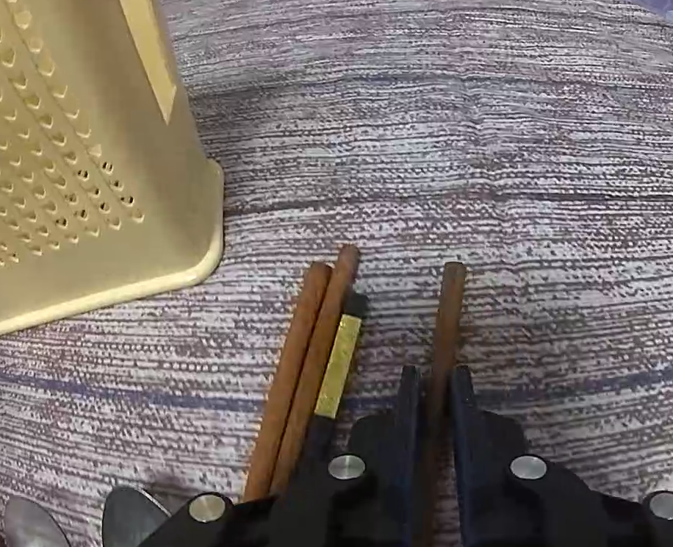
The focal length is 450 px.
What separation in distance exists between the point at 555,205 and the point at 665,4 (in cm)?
71.1

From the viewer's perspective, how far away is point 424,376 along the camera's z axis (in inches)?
5.06

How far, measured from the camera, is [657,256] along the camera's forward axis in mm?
135

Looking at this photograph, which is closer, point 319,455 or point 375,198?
point 319,455

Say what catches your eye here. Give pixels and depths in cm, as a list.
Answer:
- woven tablecloth (579,159): 16.5 cm
- lone chopstick (447,306): 13.7 cm

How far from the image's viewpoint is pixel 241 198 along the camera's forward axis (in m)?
0.182

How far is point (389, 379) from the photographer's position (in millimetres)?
132

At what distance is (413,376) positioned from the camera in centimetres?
11.4

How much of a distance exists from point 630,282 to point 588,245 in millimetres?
21

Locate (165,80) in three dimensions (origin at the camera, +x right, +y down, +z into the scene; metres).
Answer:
(-0.058, -0.061, 0.130)

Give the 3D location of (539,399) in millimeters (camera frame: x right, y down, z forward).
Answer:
(58, 38, 119)

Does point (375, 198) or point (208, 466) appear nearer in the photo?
point (208, 466)

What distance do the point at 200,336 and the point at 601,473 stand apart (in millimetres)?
133

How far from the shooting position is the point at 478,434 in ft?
0.289

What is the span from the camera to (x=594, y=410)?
113 millimetres

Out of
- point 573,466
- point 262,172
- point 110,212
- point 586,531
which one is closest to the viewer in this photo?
point 586,531

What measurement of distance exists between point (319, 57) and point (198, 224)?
0.135m

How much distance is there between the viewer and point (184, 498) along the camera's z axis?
12.1cm
